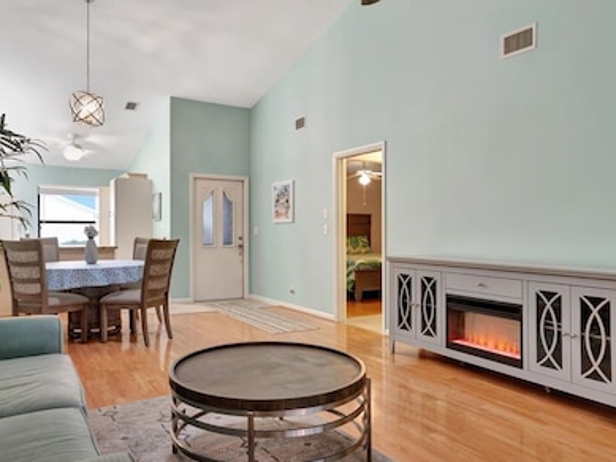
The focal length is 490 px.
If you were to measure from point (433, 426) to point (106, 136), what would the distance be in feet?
24.6

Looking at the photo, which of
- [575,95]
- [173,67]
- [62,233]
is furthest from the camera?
[62,233]

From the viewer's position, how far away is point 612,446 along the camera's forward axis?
2441 mm

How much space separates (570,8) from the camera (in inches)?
132

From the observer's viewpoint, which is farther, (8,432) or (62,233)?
(62,233)

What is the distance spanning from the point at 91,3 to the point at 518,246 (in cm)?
455

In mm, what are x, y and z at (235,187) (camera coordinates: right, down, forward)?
(-1141, -672, 7520)

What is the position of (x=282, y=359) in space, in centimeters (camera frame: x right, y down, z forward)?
(-13, 63, 235)

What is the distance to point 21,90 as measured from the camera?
6.55 m

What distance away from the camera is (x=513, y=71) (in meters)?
3.72

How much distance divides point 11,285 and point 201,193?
345cm

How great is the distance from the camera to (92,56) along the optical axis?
19.0ft

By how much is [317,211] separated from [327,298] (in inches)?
41.6

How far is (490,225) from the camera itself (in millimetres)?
3886

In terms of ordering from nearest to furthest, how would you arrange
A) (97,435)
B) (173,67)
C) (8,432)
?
(8,432), (97,435), (173,67)

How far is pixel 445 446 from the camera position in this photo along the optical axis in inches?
94.3

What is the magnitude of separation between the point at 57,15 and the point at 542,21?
4523 millimetres

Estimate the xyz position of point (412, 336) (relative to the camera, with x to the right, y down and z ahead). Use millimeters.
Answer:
(843, 859, 3999)

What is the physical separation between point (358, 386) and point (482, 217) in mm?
2404

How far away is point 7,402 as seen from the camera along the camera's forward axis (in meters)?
1.76

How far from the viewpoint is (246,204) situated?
24.8 ft

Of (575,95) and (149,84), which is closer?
(575,95)
